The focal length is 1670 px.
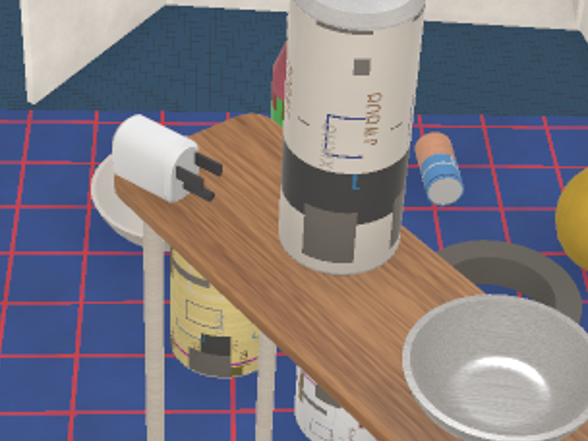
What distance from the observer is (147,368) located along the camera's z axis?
819mm

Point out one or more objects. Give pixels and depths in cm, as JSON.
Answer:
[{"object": "plug", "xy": [161, 159], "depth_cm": 72.9}, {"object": "battery", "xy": [440, 169], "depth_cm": 113.6}]

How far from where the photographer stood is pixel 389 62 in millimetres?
643

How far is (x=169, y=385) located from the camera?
100.7 cm

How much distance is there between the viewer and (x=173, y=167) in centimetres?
72.9

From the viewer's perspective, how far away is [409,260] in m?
0.73

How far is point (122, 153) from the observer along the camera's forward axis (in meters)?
0.74

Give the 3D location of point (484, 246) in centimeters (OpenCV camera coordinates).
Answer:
(12.4, 1.7, 107.9)

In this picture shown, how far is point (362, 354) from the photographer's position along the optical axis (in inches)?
26.78

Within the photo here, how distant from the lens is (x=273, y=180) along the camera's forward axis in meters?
0.76

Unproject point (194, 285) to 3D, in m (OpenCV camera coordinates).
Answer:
(-0.057, 0.037, 0.965)

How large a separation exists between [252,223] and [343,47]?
13.0cm
